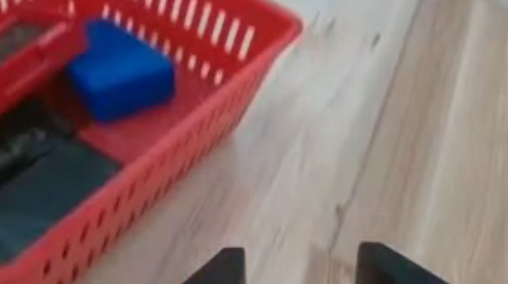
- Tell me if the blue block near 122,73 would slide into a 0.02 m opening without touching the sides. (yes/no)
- No.
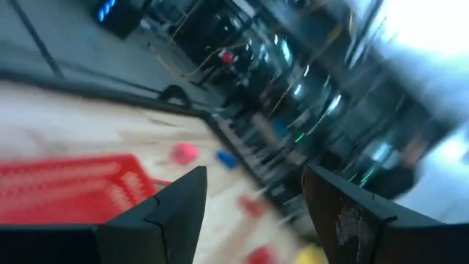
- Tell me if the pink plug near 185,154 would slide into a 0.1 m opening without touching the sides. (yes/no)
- Yes.
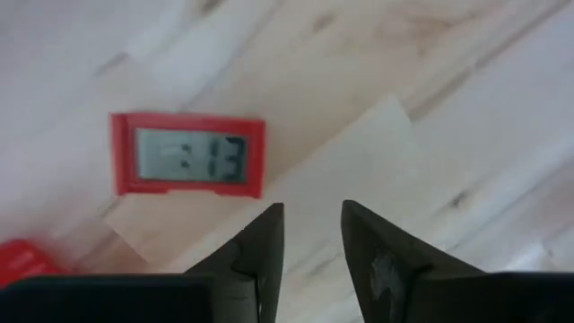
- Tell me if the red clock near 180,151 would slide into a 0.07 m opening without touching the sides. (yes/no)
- Yes.
